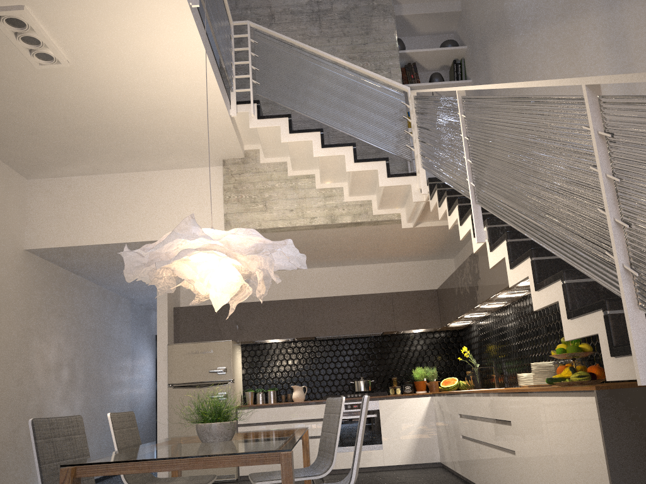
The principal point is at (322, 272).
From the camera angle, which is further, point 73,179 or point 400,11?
point 400,11

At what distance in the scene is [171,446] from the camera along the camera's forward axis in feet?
10.1

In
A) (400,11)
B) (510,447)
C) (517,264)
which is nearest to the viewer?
(517,264)

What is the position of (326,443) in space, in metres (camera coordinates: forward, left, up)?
(3.69, -0.02, -1.13)

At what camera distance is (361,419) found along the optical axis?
2689 millimetres

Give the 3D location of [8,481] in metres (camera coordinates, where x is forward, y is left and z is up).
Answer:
(5.55, 3.13, -2.07)

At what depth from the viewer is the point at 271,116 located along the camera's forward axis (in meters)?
5.31

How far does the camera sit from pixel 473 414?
5.02m

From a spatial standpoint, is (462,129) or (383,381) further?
(383,381)

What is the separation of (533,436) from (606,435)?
966 millimetres

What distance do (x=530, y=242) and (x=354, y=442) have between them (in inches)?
182

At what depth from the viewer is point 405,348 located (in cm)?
769

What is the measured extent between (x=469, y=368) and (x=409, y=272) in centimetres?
155

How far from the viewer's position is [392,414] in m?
6.93

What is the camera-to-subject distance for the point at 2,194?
5791mm

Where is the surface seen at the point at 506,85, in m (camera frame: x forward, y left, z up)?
(2.58, -0.85, 0.87)

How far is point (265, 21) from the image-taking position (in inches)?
256

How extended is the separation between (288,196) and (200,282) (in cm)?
294

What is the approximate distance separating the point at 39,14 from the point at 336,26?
3.61 meters

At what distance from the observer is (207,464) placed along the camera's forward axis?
2.44 metres

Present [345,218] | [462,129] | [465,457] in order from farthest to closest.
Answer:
1. [345,218]
2. [465,457]
3. [462,129]

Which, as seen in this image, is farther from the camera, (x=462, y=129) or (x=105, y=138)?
(x=105, y=138)

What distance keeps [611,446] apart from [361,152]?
4.22 metres
